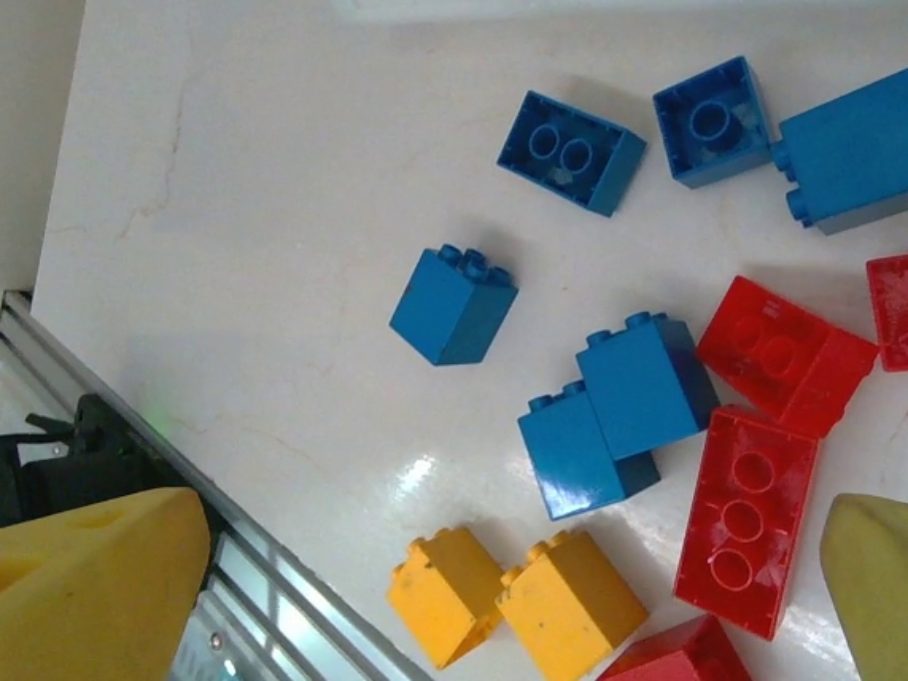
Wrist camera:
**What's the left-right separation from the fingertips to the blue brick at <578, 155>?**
right by 24 mm

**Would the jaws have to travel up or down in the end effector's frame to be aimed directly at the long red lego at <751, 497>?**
down

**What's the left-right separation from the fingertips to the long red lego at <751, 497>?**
right by 74 mm

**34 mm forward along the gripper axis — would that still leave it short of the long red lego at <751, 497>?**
yes

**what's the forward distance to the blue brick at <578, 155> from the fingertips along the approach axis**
169 mm

